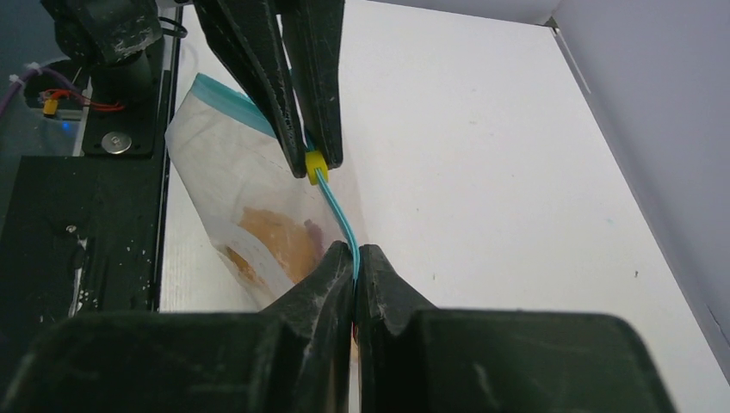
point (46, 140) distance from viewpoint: 40 cm
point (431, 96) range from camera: 59 cm
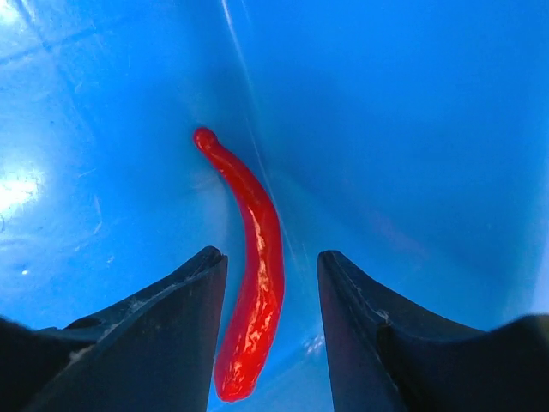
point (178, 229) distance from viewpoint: 19 cm
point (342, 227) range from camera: 16 cm
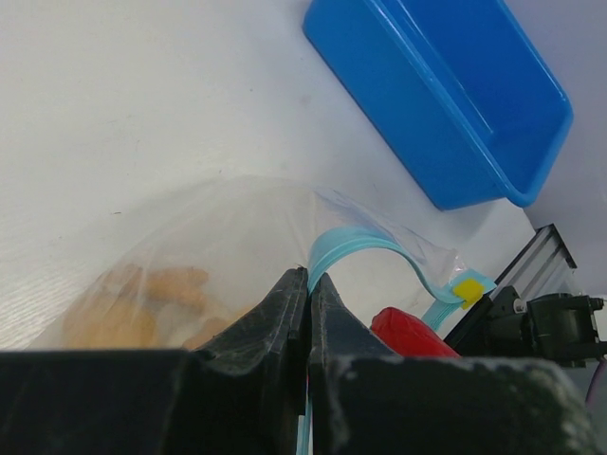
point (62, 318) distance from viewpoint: 31 cm
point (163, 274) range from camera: 37 cm
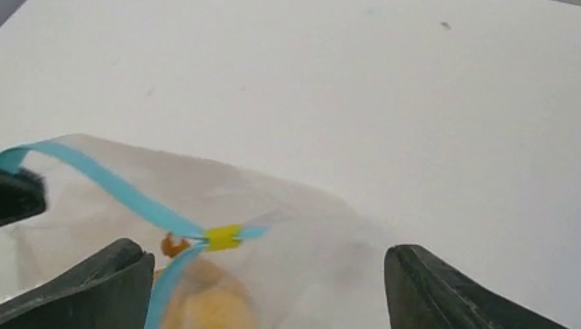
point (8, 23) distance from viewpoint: 75 cm
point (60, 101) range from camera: 66 cm
